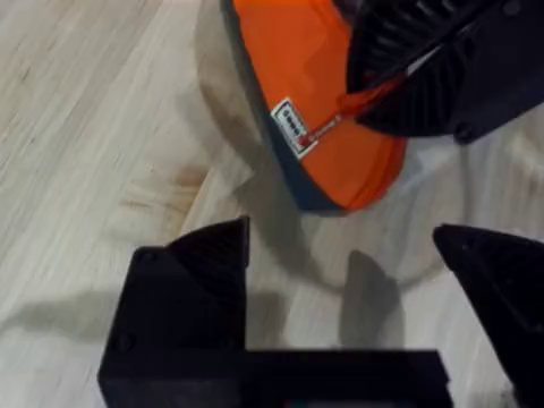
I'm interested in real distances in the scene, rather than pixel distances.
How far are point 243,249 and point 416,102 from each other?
10.3 centimetres

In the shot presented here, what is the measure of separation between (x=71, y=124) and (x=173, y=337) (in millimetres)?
221

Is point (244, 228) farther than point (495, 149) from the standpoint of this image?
No

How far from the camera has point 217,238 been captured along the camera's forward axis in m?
0.172

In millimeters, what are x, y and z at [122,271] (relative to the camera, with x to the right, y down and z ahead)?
(-97, 44, 265)

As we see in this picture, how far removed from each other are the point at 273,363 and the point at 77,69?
283 mm

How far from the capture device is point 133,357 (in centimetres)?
11.8

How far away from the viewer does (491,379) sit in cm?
30.0

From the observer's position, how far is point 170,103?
0.312 m

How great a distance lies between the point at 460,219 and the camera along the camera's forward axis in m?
0.337

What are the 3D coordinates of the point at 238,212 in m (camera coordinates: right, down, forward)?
(-0.024, 0.006, 0.296)

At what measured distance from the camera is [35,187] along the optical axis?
27.0 cm

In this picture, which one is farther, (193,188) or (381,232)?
(381,232)

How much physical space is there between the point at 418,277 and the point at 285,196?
0.116 metres

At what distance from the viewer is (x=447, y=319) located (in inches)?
12.09

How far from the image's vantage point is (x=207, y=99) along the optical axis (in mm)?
320

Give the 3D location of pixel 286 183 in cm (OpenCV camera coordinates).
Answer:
(1.0, -1.6, 31.1)

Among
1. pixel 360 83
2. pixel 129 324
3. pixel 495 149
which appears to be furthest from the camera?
pixel 495 149

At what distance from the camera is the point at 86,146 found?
11.29 inches

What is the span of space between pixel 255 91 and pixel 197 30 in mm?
71

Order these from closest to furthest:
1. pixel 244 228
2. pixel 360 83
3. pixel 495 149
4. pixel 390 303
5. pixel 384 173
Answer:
pixel 244 228 < pixel 360 83 < pixel 384 173 < pixel 390 303 < pixel 495 149

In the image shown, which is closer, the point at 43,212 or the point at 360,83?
the point at 360,83

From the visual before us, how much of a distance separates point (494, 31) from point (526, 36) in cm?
1.1
